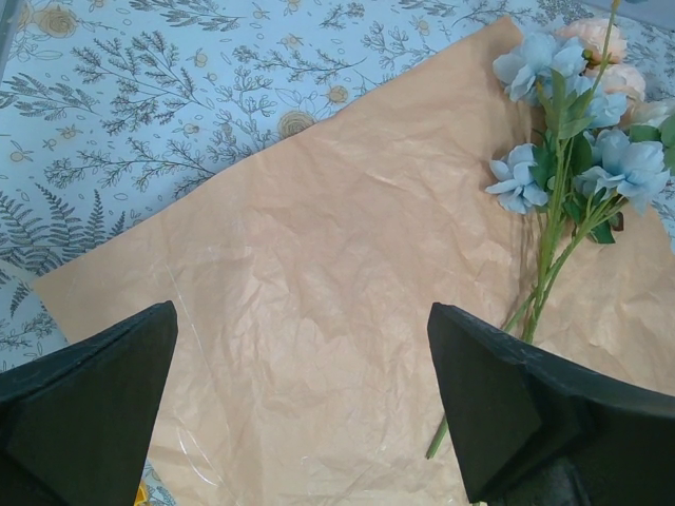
| the paper located at (347, 229) ahead of fingertips along the approach axis | 19 cm. |
| the paper located at (347, 229) left-right offset relative to the gripper | Right 4 cm. |
